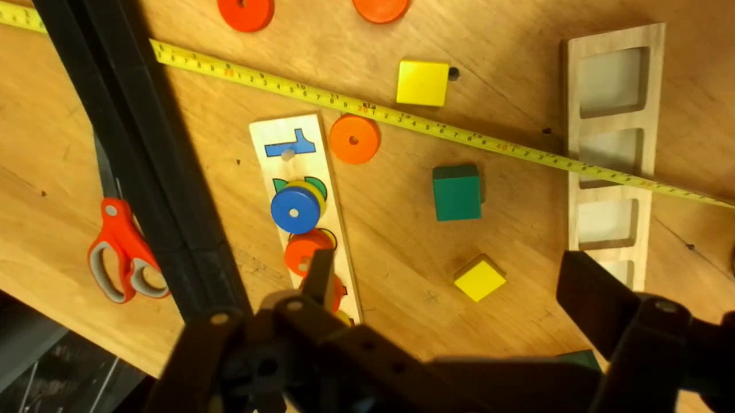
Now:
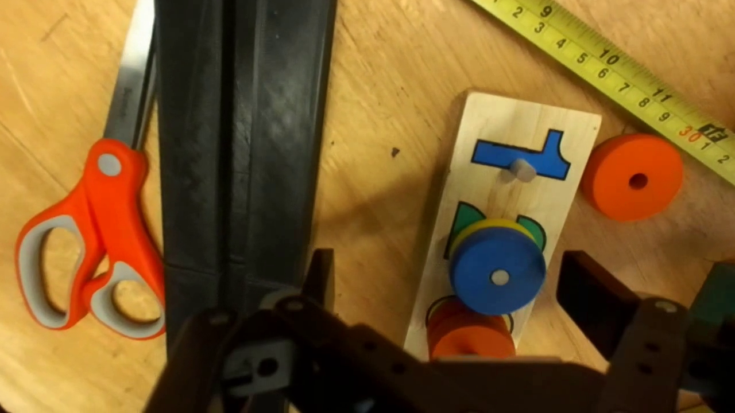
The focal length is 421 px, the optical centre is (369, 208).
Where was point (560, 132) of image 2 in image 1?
[300, 128]
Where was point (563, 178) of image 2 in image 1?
[314, 151]
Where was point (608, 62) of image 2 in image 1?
[303, 88]
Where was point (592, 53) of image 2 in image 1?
[293, 86]
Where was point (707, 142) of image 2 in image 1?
[372, 110]
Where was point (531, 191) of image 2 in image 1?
[303, 162]
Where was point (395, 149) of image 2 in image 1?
[237, 160]
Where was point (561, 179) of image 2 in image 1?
[314, 152]
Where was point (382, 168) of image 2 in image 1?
[236, 171]
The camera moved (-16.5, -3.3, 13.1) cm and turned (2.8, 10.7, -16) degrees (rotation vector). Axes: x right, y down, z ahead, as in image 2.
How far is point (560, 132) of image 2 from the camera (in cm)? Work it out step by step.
Match in image 1: (300, 128)
Lens distortion: small
With the camera's turn undone = (300, 128) rotated by (-2.8, -10.7, 16) degrees = (241, 118)
Parallax in x = 241 - 560 = -319 px
Pixels from centre = 241 - 369 = -128 px
Depth = (focal length * move right - pixels from centre * move ahead) / parallax = (421 * (-16.5) - (-128) * 13.1) / (-319) = (-6946.5 - (-1676.8)) / (-319) = -5269.7 / (-319) = 16.5 cm
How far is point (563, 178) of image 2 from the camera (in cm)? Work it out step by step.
Match in image 1: (314, 151)
Lens distortion: small
With the camera's turn undone = (314, 151) rotated by (-2.8, -10.7, 16) degrees = (249, 145)
Parallax in x = 249 - 563 = -314 px
Pixels from centre = 249 - 369 = -120 px
Depth = (focal length * move right - pixels from centre * move ahead) / parallax = (421 * (-16.5) - (-120) * 13.1) / (-314) = (-6946.5 - (-1572)) / (-314) = -5374.5 / (-314) = 17.1 cm
